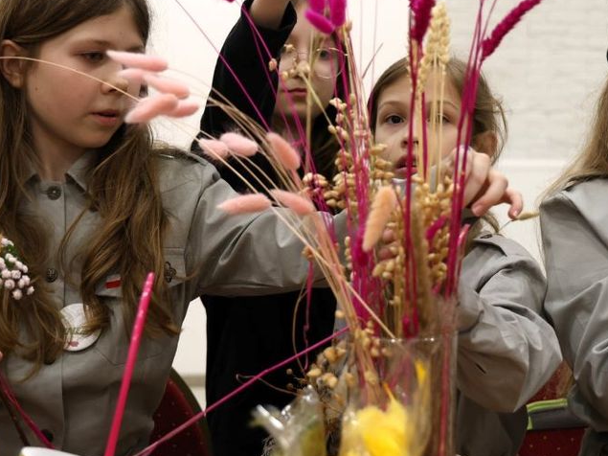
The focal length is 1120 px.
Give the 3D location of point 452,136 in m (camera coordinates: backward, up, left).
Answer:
(-2.14, 0.18, -0.29)

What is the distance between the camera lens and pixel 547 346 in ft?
5.42

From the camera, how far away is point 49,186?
1.99 m

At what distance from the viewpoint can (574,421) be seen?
7.74 feet

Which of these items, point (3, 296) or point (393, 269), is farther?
point (3, 296)

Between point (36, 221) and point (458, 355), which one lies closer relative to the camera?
point (458, 355)

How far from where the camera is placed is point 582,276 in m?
1.93

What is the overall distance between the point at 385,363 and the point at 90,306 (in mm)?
858

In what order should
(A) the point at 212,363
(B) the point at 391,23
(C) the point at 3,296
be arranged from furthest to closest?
(B) the point at 391,23
(A) the point at 212,363
(C) the point at 3,296

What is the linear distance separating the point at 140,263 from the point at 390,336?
0.82 metres

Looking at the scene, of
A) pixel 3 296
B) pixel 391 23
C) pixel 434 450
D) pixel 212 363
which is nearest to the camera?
pixel 434 450

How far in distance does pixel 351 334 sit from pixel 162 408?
118 cm

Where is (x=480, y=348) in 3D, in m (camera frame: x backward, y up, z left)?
(-1.48, -0.16, -0.23)

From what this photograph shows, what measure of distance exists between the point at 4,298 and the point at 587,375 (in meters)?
0.96

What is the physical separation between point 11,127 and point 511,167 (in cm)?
556

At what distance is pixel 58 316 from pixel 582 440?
1.04 meters

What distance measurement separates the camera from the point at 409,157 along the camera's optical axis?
3.60 feet

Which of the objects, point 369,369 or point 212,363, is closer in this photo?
point 369,369

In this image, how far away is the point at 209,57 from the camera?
731cm

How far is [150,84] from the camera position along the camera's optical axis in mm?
1138

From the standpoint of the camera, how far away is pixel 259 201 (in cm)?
111

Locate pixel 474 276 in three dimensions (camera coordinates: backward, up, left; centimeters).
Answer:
(-194, -8, -30)

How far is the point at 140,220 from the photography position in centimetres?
191
